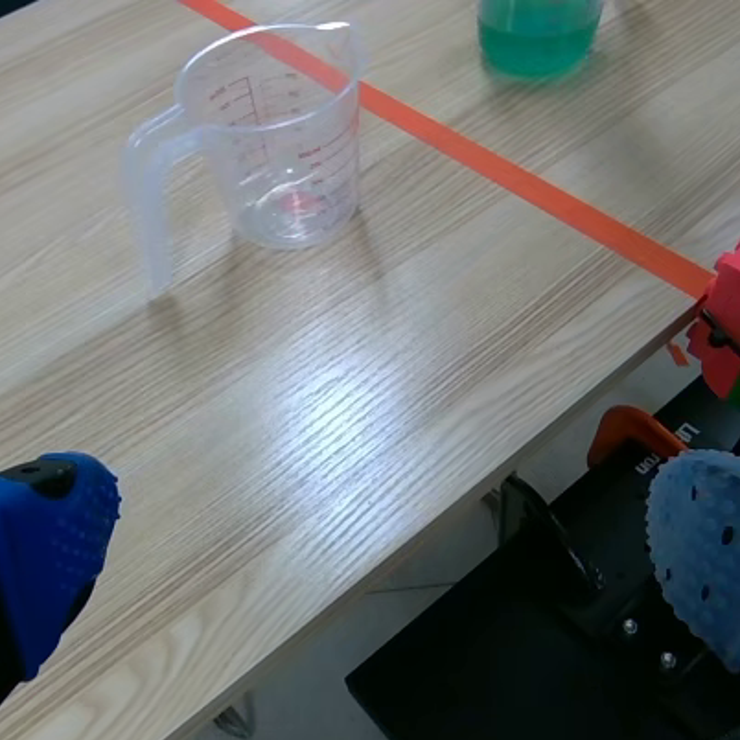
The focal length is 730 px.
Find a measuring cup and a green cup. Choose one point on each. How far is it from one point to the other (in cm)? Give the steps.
Measuring cup: at (265, 109), depth ≈ 39.9 cm
Green cup: at (531, 37), depth ≈ 44.5 cm
Offset across the image ≈ 17.4 cm
Depth offset = 44.5 - 39.9 = 4.6 cm
Distance = √(offset across the image² + depth offset²) = √(17.4² + 4.6²) = 18.0 cm
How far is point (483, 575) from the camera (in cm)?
52.4
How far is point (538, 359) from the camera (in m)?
0.343
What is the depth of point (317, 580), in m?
0.296
